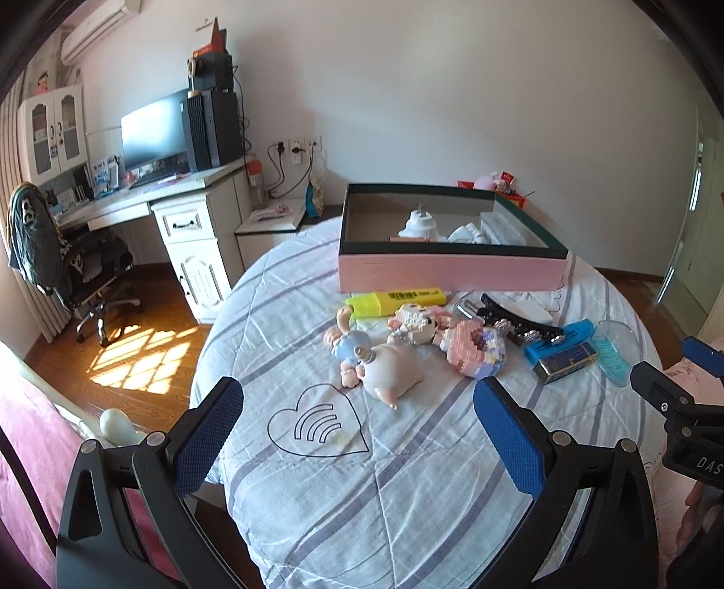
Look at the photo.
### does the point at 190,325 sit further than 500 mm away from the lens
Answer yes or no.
Yes.

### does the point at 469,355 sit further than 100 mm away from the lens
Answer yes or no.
Yes.

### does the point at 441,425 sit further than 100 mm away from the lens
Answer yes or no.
Yes.

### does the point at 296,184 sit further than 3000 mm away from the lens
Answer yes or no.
No.

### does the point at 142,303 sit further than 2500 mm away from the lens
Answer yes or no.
No.

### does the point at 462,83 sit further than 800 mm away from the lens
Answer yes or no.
Yes.

